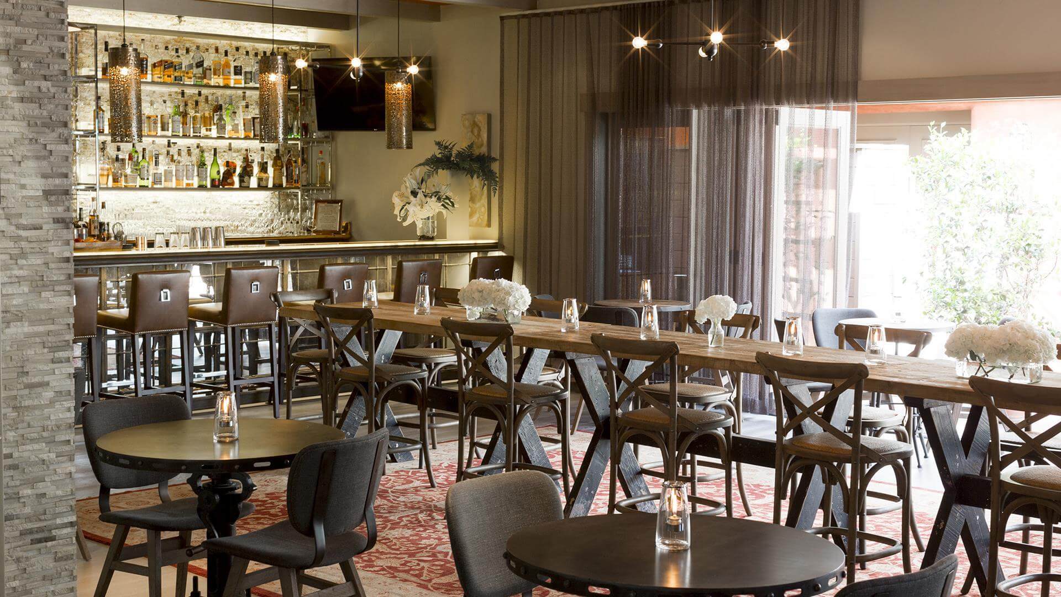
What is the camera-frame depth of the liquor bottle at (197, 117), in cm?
1092.2
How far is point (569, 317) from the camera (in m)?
5.914
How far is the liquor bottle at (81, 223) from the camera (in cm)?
967.2
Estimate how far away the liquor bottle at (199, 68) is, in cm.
1089.1
